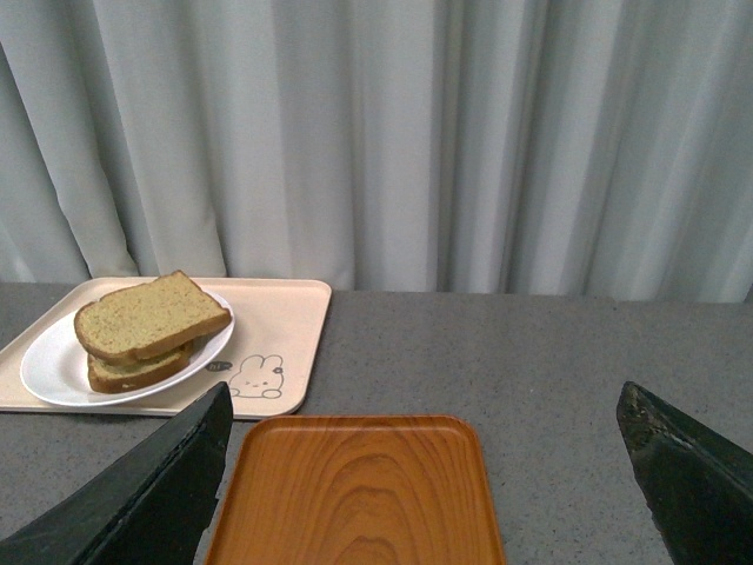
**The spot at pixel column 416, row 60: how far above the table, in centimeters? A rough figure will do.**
31

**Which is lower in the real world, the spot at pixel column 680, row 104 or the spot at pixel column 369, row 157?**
spot at pixel column 369, row 157

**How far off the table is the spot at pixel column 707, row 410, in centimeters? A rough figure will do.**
0

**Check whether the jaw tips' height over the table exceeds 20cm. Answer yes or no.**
Yes

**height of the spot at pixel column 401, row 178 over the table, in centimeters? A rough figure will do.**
17

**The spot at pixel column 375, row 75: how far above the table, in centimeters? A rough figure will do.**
29

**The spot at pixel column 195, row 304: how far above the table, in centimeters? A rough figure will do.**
7

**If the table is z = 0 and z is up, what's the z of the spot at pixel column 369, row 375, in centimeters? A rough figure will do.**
0

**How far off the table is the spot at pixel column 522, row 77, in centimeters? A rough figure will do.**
29

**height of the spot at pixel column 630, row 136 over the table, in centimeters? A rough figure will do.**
22

